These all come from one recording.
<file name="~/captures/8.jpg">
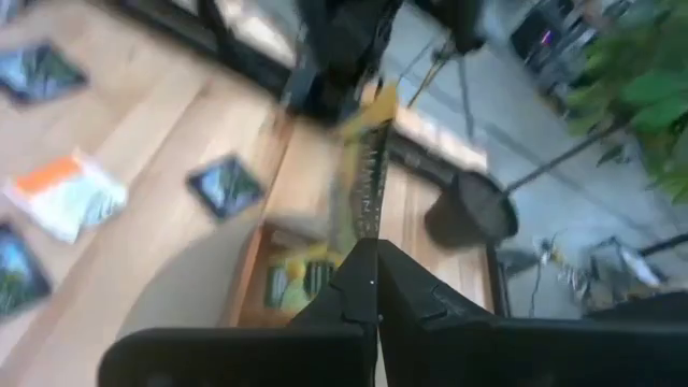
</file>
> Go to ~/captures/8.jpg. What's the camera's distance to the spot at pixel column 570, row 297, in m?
approx. 2.26 m
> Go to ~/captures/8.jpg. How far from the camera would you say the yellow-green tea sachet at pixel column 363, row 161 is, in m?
approx. 0.13 m
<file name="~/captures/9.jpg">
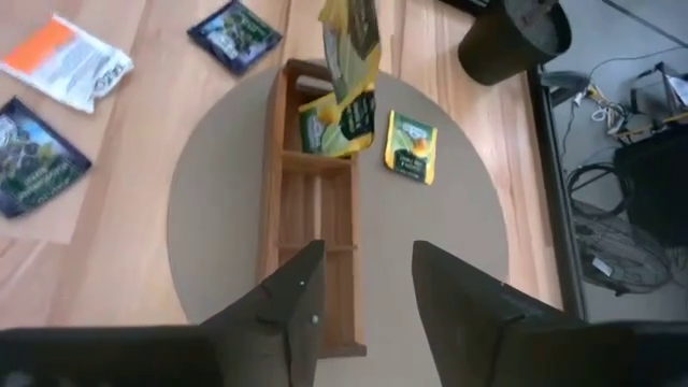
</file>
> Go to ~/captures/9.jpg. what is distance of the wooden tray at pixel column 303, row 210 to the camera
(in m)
approx. 0.33 m
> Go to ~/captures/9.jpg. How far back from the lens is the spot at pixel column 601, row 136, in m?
approx. 2.16 m
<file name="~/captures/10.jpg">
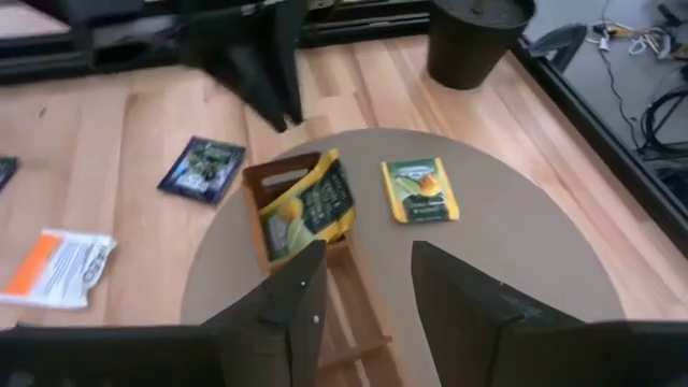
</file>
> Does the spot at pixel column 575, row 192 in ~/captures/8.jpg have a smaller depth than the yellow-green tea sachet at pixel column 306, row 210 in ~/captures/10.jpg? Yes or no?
no
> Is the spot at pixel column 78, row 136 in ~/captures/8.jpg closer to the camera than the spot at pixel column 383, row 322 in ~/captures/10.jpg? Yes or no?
no
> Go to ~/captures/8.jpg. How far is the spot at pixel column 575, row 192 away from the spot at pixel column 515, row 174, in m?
approx. 0.89 m
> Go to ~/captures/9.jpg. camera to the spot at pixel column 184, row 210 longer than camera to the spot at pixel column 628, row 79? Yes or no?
no
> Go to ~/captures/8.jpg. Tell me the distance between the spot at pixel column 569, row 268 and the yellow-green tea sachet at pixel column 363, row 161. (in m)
approx. 2.85 m
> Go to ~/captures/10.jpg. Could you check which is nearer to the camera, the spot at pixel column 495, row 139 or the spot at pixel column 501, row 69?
the spot at pixel column 495, row 139
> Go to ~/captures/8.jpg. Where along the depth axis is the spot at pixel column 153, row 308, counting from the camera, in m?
approx. 0.31 m
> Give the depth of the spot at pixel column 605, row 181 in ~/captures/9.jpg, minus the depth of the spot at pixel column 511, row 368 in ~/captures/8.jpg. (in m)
1.91 m
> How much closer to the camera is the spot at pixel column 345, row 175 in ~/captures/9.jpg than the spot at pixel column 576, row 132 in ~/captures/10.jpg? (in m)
0.10 m
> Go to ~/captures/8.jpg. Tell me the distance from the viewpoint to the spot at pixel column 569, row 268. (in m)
approx. 2.43 m
